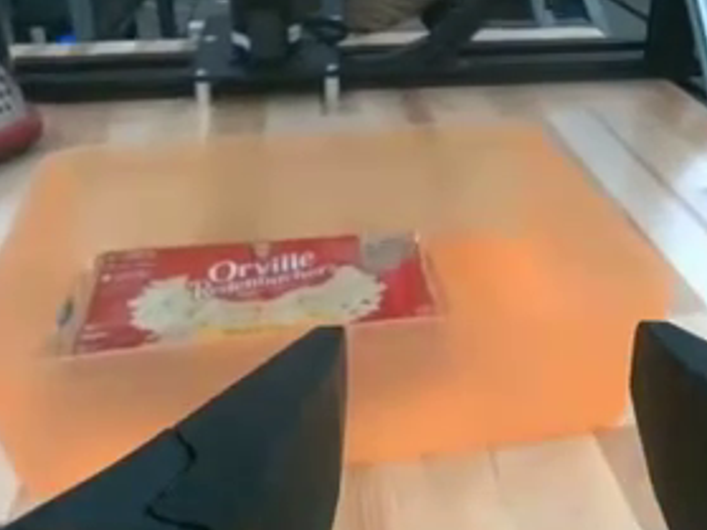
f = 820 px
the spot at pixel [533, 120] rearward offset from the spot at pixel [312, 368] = 551 mm
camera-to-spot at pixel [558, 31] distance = 802 mm
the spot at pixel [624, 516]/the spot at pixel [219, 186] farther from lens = the spot at pixel [219, 186]
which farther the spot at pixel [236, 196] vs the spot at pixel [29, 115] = the spot at pixel [29, 115]
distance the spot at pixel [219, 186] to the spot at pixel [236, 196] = 11 mm
